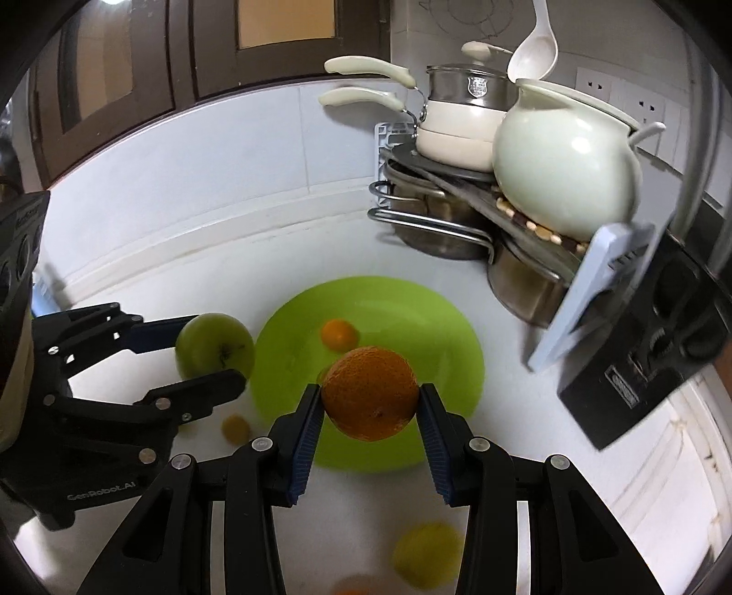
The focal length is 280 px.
distance from camera to the small orange fruit at (338, 335):
0.258 metres
distant one of the yellow fruit at (427, 553), point (336, 98):
point (336, 98)
the plate at (411, 311) farther than the apple at (215, 346) by:
0.178 metres
more distant of point (282, 397) / point (394, 83):
point (394, 83)
camera range to point (194, 186):
0.368 metres
point (286, 163) or point (549, 322) nearer camera:
point (549, 322)
